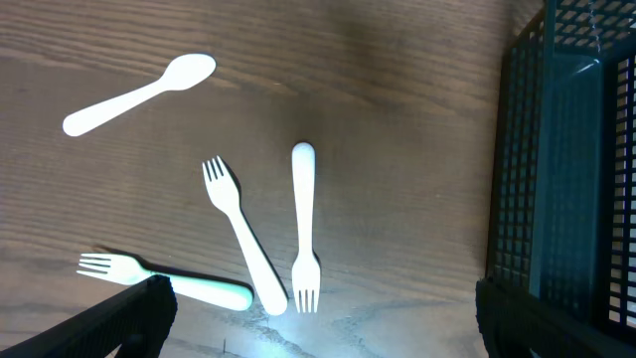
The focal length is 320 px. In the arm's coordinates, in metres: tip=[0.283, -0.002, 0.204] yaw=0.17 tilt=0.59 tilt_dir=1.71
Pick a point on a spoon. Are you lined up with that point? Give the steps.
Spoon: at (191, 68)
Going straight down, the gripper lands at: (313, 244)
Error right in the image ≈ -0.126 m
Error up in the image ≈ 0.172 m
Image right, in the arm's axes = (cos(yaw), sin(yaw)) = (cos(0.17), sin(0.17)) = (0.986, 0.169)
Image up, in the arm's axes = (-sin(yaw), cos(yaw)) = (-0.169, 0.986)
Move = error right × image right + error up × image up = -0.126 × (0.986, 0.169) + 0.172 × (-0.169, 0.986) = (-0.153, 0.148) m
Target = tip + move = (0.283, -0.002) + (-0.153, 0.148) = (0.130, 0.146) m
Distance to move = √((-0.153)² + 0.148²) = 0.213 m
Lined up (within 0.02 m)? 0.213 ≥ 0.02, so no
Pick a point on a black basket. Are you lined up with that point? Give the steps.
Black basket: at (561, 237)
Going straight down, the gripper lands at: (313, 244)
Error right in the image ≈ 0.238 m
Error up in the image ≈ 0.008 m
Image right, in the arm's axes = (cos(yaw), sin(yaw)) = (cos(0.17), sin(0.17)) = (0.986, 0.169)
Image up, in the arm's axes = (-sin(yaw), cos(yaw)) = (-0.169, 0.986)
Move = error right × image right + error up × image up = 0.238 × (0.986, 0.169) + 0.008 × (-0.169, 0.986) = (0.233, 0.048) m
Target = tip + move = (0.283, -0.002) + (0.233, 0.048) = (0.516, 0.046) m
Distance to move = √(0.233² + 0.048²) = 0.238 m
Lined up (within 0.02 m)? 0.238 ≥ 0.02, so no
